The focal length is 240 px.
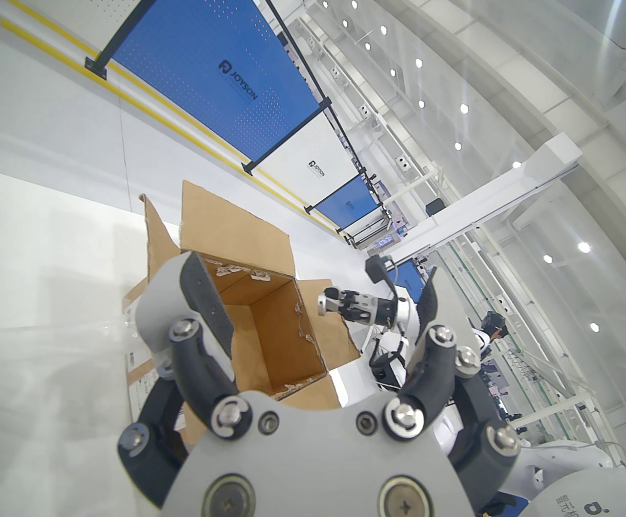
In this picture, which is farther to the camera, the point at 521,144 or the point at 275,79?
the point at 521,144

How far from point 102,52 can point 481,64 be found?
7616 millimetres

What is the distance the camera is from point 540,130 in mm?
5233

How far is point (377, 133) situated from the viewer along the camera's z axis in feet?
20.830

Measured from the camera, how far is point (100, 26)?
127.7 cm

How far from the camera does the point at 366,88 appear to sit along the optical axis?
21.876ft

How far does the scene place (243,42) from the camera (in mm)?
1638

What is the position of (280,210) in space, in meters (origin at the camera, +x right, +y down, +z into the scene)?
(-0.478, -0.622, 3.010)

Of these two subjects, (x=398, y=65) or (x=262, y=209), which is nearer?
(x=262, y=209)

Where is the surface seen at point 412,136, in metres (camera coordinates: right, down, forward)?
(2.718, -3.535, 6.678)

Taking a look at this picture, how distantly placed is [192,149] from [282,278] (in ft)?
6.524

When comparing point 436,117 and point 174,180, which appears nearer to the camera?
point 174,180

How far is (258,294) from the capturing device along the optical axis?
1.908ft

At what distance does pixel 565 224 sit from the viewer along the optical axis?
5.435 m

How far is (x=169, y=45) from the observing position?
1498 millimetres

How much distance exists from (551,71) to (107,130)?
817.8 centimetres

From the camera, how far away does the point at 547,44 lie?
430.1cm

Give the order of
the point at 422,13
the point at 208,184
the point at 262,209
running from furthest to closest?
1. the point at 422,13
2. the point at 262,209
3. the point at 208,184

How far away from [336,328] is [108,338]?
0.457 m

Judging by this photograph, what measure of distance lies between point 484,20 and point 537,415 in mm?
9966

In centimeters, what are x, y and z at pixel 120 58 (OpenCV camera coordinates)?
(-136.5, -137.0, 145.7)

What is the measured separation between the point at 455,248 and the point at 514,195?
6.604 ft

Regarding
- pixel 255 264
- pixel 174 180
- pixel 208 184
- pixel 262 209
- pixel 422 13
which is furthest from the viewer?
pixel 422 13
